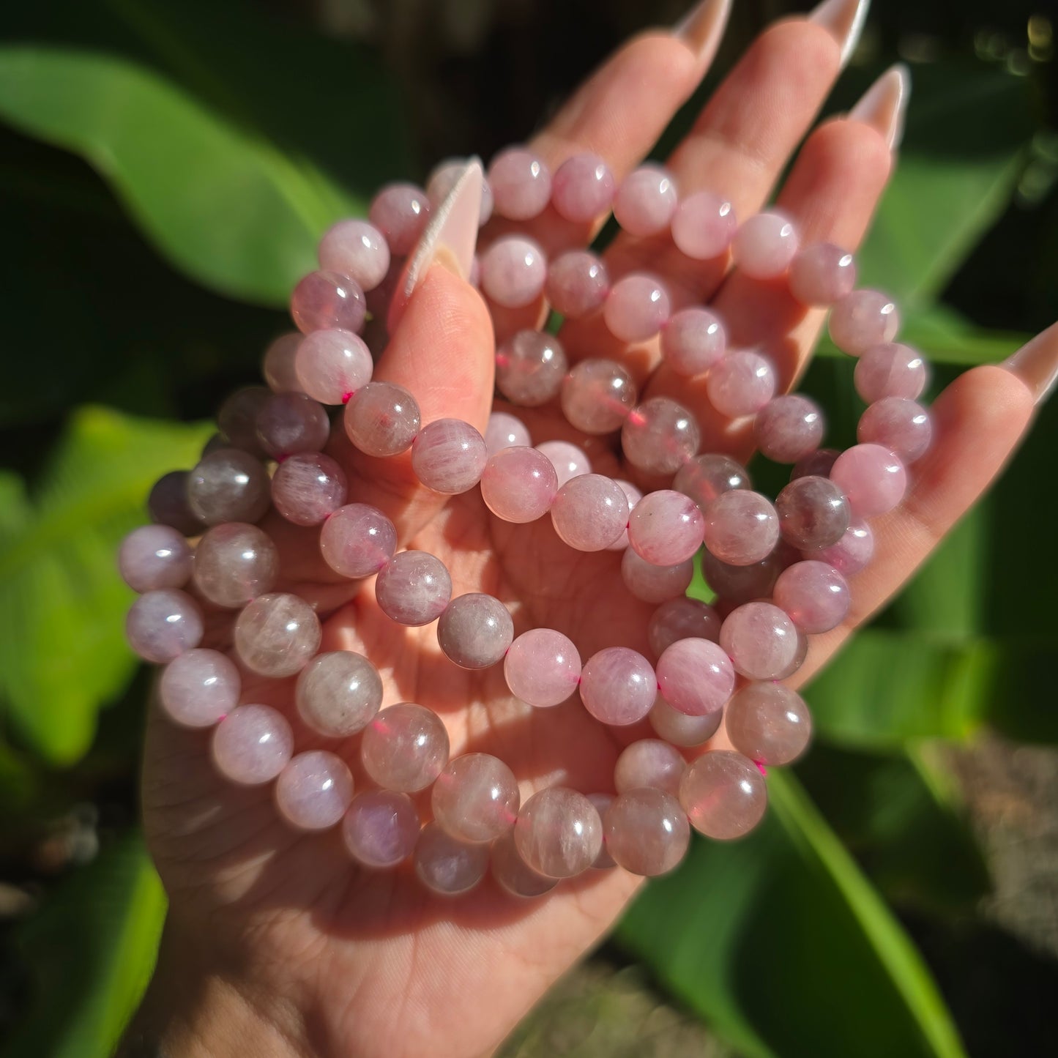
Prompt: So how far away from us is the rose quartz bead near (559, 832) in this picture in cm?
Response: 14.5

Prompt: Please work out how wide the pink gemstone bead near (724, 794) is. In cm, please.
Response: 1.0

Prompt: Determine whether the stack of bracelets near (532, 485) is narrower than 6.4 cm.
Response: no

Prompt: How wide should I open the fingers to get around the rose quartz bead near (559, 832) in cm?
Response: 1.0

